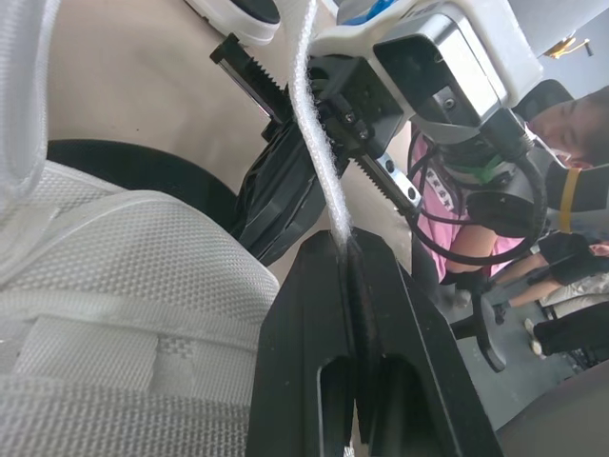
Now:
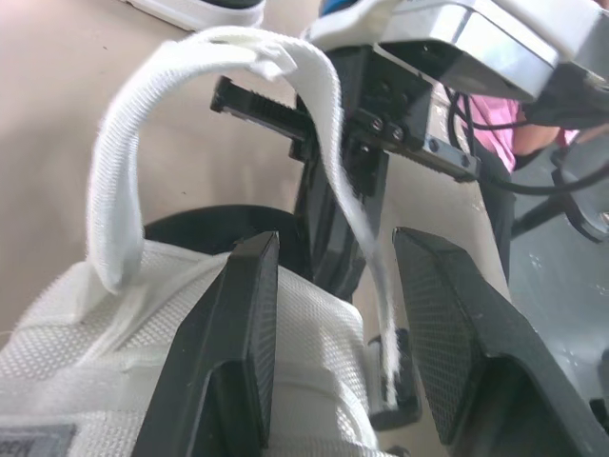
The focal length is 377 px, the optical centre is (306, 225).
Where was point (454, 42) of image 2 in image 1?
[435, 43]
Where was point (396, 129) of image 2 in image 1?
[363, 130]
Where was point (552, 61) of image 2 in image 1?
[501, 98]
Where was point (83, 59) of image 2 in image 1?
out of view
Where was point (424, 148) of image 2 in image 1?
[381, 162]
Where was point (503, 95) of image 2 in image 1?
[459, 118]
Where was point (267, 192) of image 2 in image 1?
[228, 167]
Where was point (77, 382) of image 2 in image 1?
out of view
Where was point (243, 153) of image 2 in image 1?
[218, 128]
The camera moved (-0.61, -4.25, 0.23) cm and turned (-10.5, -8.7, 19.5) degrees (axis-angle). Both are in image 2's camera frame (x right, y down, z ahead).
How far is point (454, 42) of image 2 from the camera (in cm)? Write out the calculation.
In image 1: (435, 43)
Lens distortion: small
Corrected for the turn = (435, 43) rotated by (10.5, 8.7, -19.5) degrees = (427, -117)
Shift in y = -117 - 42 = -159 px
Pixels from centre = -117 - 225 = -342 px
Depth = (focal length * move down - pixels from centre * move ahead) / shift = (377 * (-4.25) - (-342) * 0.23) / (-159) = (-1602.25 - (-78.66)) / (-159) = -1523.59 / (-159) = 9.6 cm
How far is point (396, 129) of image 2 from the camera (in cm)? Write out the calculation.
In image 1: (363, 130)
Lens distortion: small
Corrected for the turn = (363, 130) rotated by (10.5, 8.7, -19.5) degrees = (377, 23)
Shift in y = 23 - 129 = -106 px
Pixels from centre = 23 - 225 = -202 px
Depth = (focal length * move down - pixels from centre * move ahead) / shift = (377 * (-4.25) - (-202) * 0.23) / (-106) = (-1602.25 - (-46.46)) / (-106) = -1555.79 / (-106) = 14.7 cm
